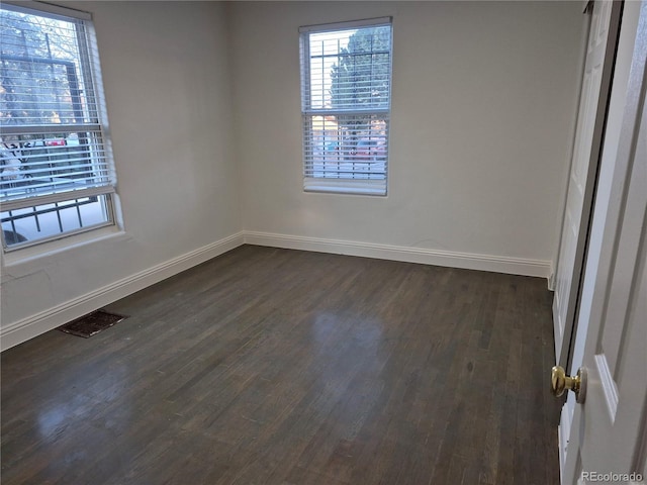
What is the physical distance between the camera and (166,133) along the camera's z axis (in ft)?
12.4

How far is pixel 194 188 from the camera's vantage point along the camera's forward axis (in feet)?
13.8

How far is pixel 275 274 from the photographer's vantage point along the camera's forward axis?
13.3ft

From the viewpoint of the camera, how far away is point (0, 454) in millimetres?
1875

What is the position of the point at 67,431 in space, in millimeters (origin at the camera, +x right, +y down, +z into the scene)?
(-1196, 885, 2010)

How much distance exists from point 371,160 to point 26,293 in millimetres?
3051

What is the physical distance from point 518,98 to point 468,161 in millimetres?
634

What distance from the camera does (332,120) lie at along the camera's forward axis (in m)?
4.34

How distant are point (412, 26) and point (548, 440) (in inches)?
132

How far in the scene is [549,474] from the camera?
1732 millimetres

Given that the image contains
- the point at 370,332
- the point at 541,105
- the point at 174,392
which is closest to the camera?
the point at 174,392

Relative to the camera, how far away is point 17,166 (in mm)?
2750

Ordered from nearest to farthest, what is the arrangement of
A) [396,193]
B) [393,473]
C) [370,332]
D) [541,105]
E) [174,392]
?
[393,473], [174,392], [370,332], [541,105], [396,193]

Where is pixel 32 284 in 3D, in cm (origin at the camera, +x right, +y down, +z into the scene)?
(-194, 28, 287)

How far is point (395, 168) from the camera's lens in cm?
415

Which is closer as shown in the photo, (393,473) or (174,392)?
(393,473)

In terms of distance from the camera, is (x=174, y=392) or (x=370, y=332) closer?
(x=174, y=392)

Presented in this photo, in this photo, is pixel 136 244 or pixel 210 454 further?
pixel 136 244

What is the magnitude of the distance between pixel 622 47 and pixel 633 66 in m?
1.14

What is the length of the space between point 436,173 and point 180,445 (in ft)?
10.2

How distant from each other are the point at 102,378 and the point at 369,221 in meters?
2.80

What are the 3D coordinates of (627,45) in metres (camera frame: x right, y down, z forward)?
(1.06, -0.69, 1.51)

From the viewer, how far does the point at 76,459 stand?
6.05 ft
